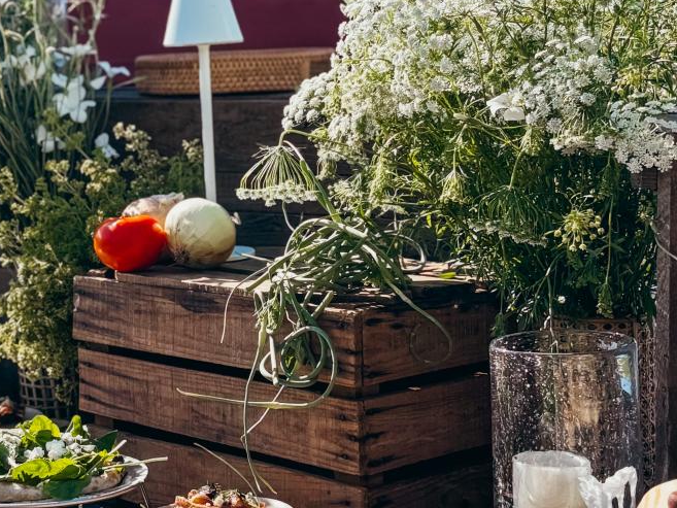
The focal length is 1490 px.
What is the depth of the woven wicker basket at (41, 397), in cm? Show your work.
Endpoints: (20, 405), (69, 405)
Physical size ≈ 13.9 cm
Apparent size = 69 - 20 = 49 px
Depth = focal length × physical size / apparent size = 1490 × 13.9 / 49 = 422.7 cm
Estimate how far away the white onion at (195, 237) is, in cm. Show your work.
Endpoints: (164, 231), (236, 231)
Physical size ≈ 17.5 cm
Apparent size = 236 - 164 = 72 px
Depth = focal length × physical size / apparent size = 1490 × 17.5 / 72 = 362.2 cm
